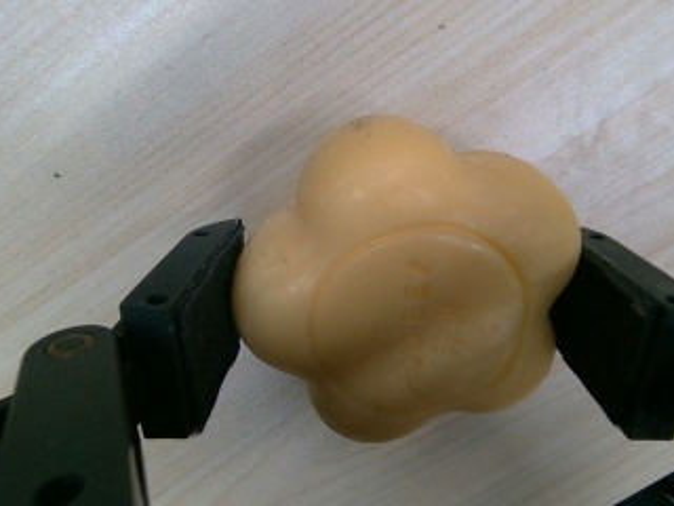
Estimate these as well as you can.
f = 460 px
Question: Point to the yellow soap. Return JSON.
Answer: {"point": [405, 279]}

